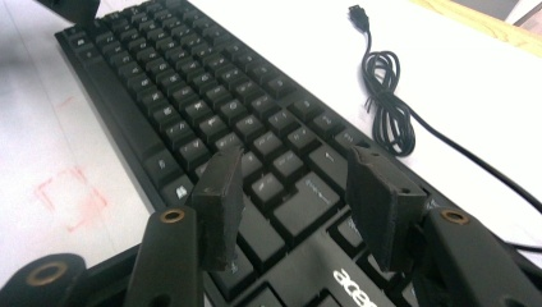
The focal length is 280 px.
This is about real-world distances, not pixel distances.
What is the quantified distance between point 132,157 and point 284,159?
0.093 m

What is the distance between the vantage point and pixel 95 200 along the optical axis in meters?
0.168

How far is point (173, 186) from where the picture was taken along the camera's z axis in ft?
0.499

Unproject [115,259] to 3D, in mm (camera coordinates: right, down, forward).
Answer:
(-36, 25, 64)

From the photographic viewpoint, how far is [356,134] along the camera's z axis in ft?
0.565

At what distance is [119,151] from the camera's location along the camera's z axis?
0.624 feet

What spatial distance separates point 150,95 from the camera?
19.6 centimetres

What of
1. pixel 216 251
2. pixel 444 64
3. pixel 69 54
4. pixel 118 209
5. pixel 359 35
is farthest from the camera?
pixel 359 35

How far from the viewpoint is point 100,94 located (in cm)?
20.3

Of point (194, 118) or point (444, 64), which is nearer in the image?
point (194, 118)

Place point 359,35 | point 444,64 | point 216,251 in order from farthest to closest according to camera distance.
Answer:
point 359,35 > point 444,64 > point 216,251

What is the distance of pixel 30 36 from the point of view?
275 millimetres

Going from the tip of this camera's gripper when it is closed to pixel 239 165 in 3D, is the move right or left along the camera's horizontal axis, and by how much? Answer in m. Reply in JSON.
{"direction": "left", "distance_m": 0.019}

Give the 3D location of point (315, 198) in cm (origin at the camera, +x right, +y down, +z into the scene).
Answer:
(2.3, 2.4, 14.6)

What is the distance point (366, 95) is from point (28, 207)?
0.809 feet

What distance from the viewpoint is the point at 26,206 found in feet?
0.539

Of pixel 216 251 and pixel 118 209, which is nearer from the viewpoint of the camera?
pixel 216 251

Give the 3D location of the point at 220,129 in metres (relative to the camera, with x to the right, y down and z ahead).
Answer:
(-0.031, -0.014, 0.174)

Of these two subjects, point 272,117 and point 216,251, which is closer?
point 216,251

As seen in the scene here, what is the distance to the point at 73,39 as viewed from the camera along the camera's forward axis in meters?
0.243

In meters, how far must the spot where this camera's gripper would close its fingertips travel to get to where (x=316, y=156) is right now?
0.053

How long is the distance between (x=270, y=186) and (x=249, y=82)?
3.44 inches

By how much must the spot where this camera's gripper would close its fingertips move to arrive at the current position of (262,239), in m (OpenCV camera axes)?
(-0.013, 0.035, 0.022)

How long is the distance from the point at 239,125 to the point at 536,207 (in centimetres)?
15.2

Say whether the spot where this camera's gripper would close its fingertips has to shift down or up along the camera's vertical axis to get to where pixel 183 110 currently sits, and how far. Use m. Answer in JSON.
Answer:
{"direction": "up", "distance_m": 0.035}
